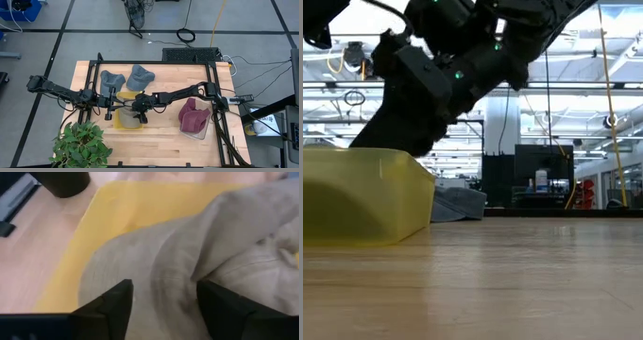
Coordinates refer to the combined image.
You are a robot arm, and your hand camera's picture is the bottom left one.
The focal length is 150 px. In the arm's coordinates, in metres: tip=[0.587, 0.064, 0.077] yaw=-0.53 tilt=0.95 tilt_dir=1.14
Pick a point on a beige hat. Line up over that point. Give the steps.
Beige hat: at (195, 265)
Going straight down, the gripper lands at: (164, 282)
Gap right in the picture ≈ 0.021 m
Gap up in the picture ≈ 0.002 m
Picture right, in the arm's axes = (cos(yaw), sin(yaw)) = (cos(-0.53), sin(-0.53)) = (0.863, -0.506)
Picture up, in the arm's axes = (-sin(yaw), cos(yaw)) = (0.506, 0.863)
Move = gap right * picture right + gap up * picture up = 0.021 * (0.863, -0.506) + 0.002 * (0.506, 0.863) = (0.019, -0.009) m
Target = tip + move = (0.587, 0.064) + (0.019, -0.009) = (0.606, 0.055) m
Distance to move = sqrt(0.019^2 + (-0.009)^2) = 0.021 m
Lined up to begin with (within 0.02 m)? 0.021 >= 0.02, so no
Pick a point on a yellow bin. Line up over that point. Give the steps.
Yellow bin: at (121, 213)
Going straight down, the gripper lands at: (164, 282)
Gap right in the picture ≈ -0.057 m
Gap up in the picture ≈ 0.121 m
Picture right, in the arm's axes = (cos(yaw), sin(yaw)) = (cos(-0.53), sin(-0.53)) = (0.863, -0.506)
Picture up, in the arm's axes = (-sin(yaw), cos(yaw)) = (0.506, 0.863)
Move = gap right * picture right + gap up * picture up = -0.057 * (0.863, -0.506) + 0.121 * (0.506, 0.863) = (0.012, 0.133) m
Target = tip + move = (0.587, 0.064) + (0.012, 0.133) = (0.599, 0.197) m
Distance to move = sqrt(0.012^2 + 0.133^2) = 0.134 m
Lined up to begin with (within 0.02 m)? 0.134 >= 0.02, so no
